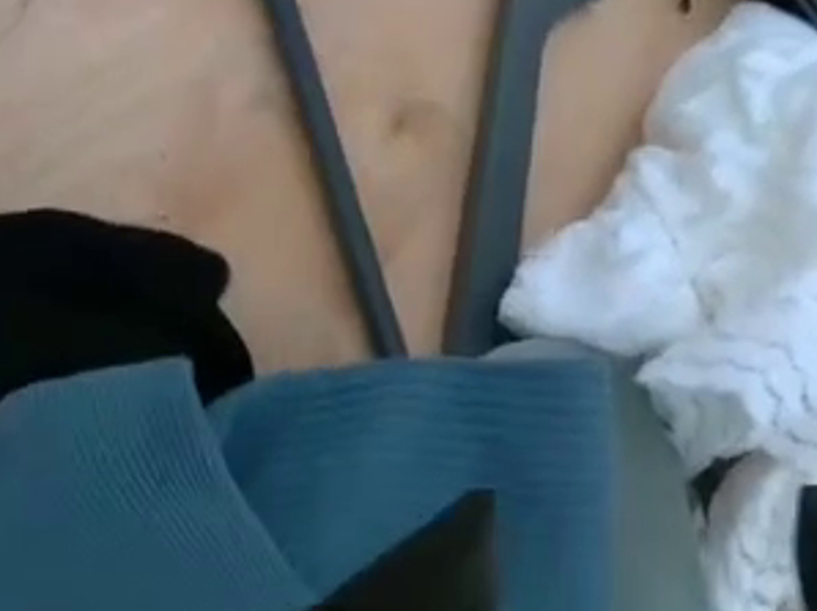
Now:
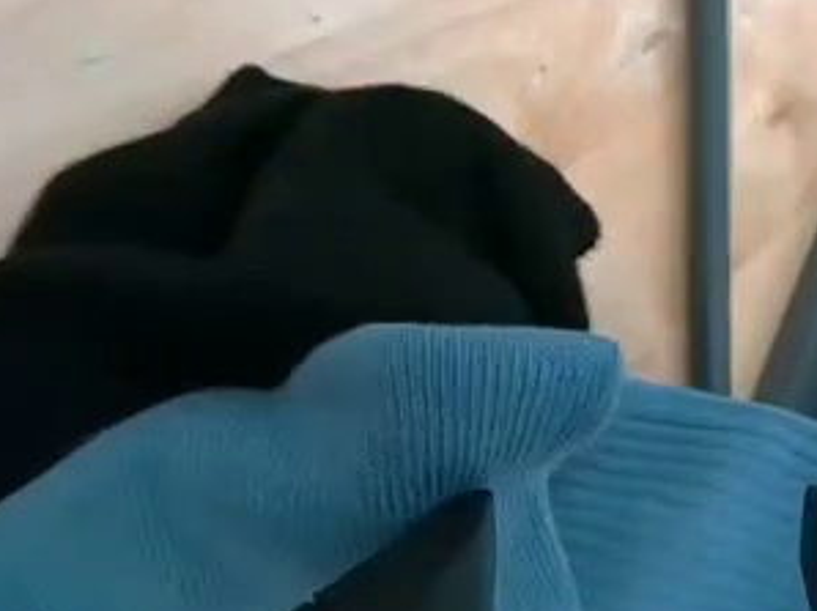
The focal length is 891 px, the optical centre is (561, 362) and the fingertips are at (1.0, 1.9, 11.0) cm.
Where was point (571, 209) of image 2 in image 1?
[198, 261]
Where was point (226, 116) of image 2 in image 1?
out of view
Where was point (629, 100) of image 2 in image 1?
[255, 152]
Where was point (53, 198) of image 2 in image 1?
out of view
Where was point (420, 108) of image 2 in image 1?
[29, 219]
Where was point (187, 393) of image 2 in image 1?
out of view
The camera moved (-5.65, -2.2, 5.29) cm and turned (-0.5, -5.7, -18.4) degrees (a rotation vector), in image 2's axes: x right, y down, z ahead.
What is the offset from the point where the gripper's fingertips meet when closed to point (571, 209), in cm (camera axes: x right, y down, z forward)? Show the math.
Same point in image 1: (198, 261)
Lens distortion: small
Without the rotation = (198, 261) rotated by (0.5, 5.7, 18.4) degrees = (345, 164)
Shift in x = 345 - 571 = -226 px
Pixels from centre = 345 - 561 = -216 px
Depth = (focal length * move right - pixels from centre * move ahead) / shift = (891 * (-5.65) - (-216) * 5.29) / (-226) = (-5034.15 - (-1142.64)) / (-226) = -3891.51 / (-226) = 17.2 cm
Right of the camera = (x - centre x) * depth / focal length = (571 - 561) * 17.2 / 891 = 0.2 cm
Down from the camera = (y - centre y) * depth / focal length = (209 - 362) * 17.2 / 891 = -3.0 cm
From the fingertips = (right, down, depth) - fingertips = (0.2, -3.0, 17.2) - (1.0, 1.9, 11.0) = (-0.8, -4.9, 6.2) cm
Between the fingers? no
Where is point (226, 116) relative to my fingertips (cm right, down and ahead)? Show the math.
Same point in image 1: out of view, so can't triangulate
Estimated depth: about 14.2 cm
Right of the camera = (x - centre x) * depth / focal length = (226 - 561) * 14.2 / 891 = -5.3 cm
Down from the camera = (y - centre y) * depth / focal length = (116 - 362) * 14.2 / 891 = -3.9 cm
From the fingertips = (right, down, depth) - fingertips = (-5.3, -3.9, 14.2) - (1.0, 1.9, 11.0) = (-6.3, -5.8, 3.2) cm
Between the fingers? no
